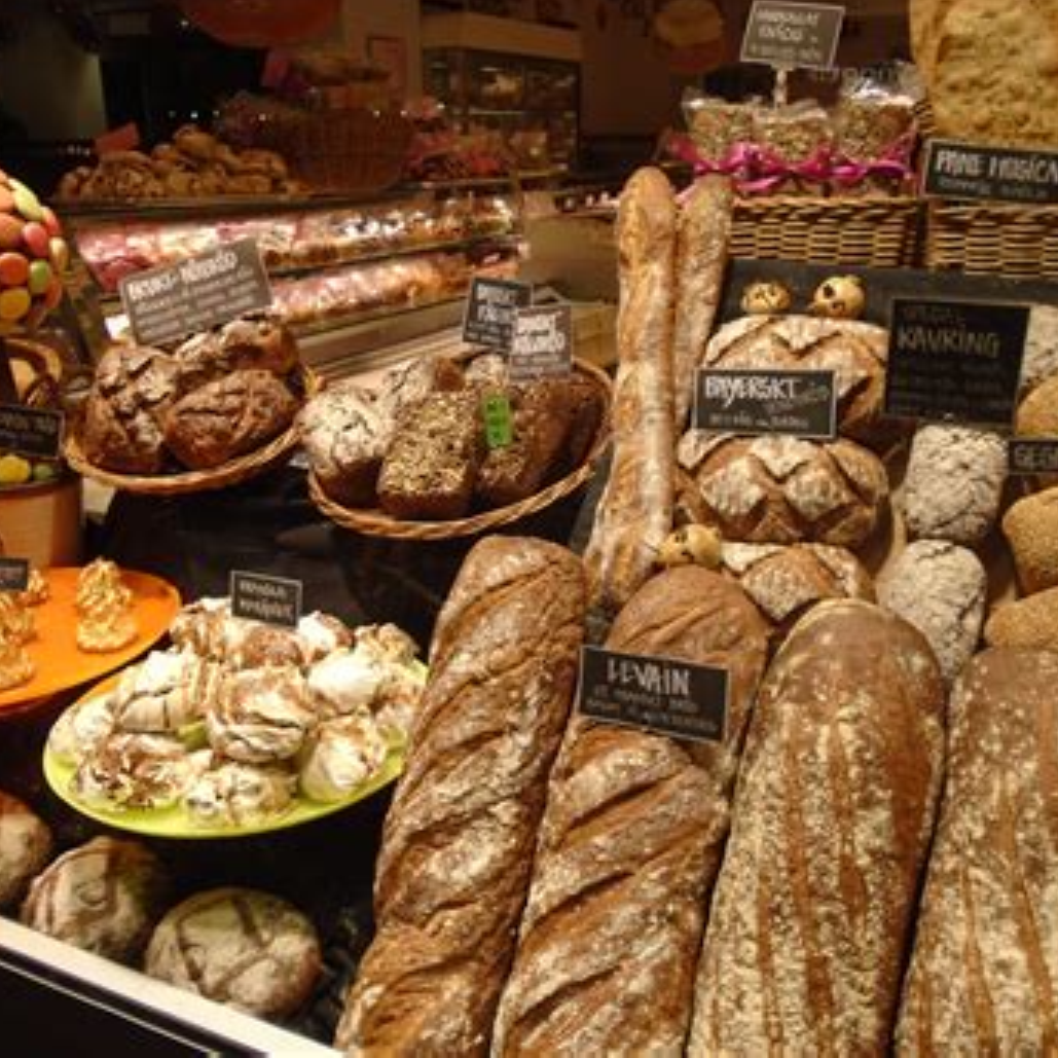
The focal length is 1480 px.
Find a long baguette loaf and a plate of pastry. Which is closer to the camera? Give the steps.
Long baguette loaf: at (640, 399), depth ~ 152.8 cm
Plate of pastry: at (239, 726), depth ~ 133.1 cm
Comparison: 133.1 < 152.8
Closer: plate of pastry
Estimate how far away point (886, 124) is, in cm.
153.3
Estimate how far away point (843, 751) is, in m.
1.113
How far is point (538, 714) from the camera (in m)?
1.264
